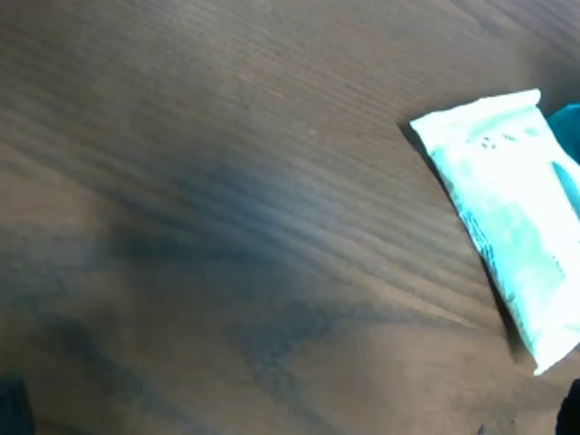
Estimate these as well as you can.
Which lies at a shorter distance from the camera: the surface at [546, 89] or the surface at [407, 420]?
(A) the surface at [407, 420]
(B) the surface at [546, 89]

A

Which one is farther, camera-wise: the surface at [536, 4] or the surface at [337, 14]?
(A) the surface at [536, 4]
(B) the surface at [337, 14]

A

depth from camera for the surface at [240, 291]
(A) 20.9 cm
(B) 42.2 cm

A

What distance is the surface at [259, 126] from the camera at?
(A) 44.6 cm
(B) 23.6 cm
(C) 6.6 cm
(D) 12.5 cm

B

